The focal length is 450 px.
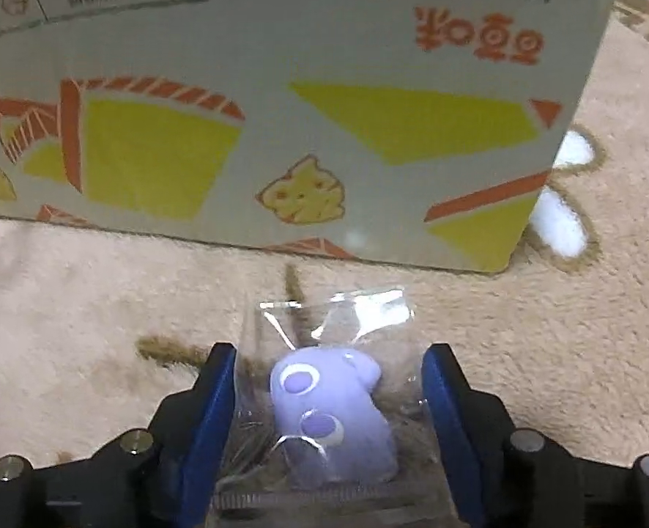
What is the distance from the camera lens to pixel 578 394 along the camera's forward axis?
0.371ft

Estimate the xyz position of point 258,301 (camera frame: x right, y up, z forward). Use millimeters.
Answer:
(-20, -12, 139)

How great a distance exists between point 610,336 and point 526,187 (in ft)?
0.202

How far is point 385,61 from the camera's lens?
7.8cm

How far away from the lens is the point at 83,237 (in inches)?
6.11

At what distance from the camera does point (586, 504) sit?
63 mm

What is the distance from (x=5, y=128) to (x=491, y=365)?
0.163 m

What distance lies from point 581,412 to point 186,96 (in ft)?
0.436

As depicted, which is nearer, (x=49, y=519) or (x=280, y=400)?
(x=49, y=519)

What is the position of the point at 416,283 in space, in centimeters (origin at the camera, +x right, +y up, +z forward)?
(2.8, -0.6, 13.7)

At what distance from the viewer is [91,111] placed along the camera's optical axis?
0.330ft

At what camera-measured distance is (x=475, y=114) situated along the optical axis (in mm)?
85

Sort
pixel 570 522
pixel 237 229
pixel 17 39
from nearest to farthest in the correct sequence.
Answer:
pixel 570 522 < pixel 17 39 < pixel 237 229

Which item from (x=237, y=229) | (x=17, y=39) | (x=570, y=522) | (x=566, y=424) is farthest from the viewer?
(x=237, y=229)

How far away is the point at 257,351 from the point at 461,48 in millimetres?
97

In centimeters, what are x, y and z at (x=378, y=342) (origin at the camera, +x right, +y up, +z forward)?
(1.5, -2.3, 12.8)

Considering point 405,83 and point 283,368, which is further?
point 283,368

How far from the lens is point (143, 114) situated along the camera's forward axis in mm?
99

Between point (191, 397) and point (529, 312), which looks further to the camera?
point (529, 312)

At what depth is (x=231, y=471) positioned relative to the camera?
10.9cm

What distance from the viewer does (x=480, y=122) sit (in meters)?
0.086

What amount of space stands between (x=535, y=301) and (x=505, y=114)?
6.9 cm

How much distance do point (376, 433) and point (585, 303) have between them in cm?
7.9
